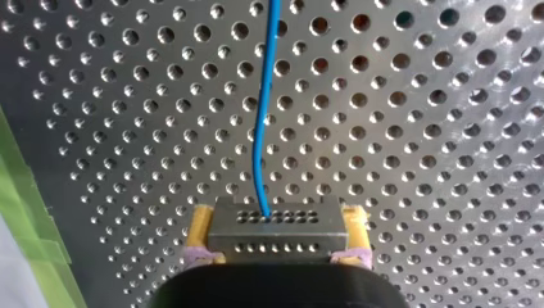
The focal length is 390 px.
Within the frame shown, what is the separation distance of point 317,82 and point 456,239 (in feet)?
0.463

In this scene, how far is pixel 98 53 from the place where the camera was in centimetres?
21.4

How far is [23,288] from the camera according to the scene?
351 mm

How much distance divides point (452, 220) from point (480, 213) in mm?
16

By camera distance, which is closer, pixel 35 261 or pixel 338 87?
pixel 338 87

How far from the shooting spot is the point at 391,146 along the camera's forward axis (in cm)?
22.2

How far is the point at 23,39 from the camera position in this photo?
0.215m

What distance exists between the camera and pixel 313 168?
23.7 centimetres

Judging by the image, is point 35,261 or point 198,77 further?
point 35,261

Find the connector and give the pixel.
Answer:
(276, 230)

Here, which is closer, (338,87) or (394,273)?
(338,87)

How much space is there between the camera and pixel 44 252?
317 millimetres

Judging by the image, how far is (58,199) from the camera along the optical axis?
0.282 meters

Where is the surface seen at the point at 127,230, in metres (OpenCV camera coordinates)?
(-0.109, 0.049, 0.290)

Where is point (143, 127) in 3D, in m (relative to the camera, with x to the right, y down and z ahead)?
(-0.080, -0.023, 0.237)

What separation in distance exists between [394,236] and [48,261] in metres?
0.278

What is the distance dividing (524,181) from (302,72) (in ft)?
0.468

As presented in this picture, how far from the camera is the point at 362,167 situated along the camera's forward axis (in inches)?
9.14
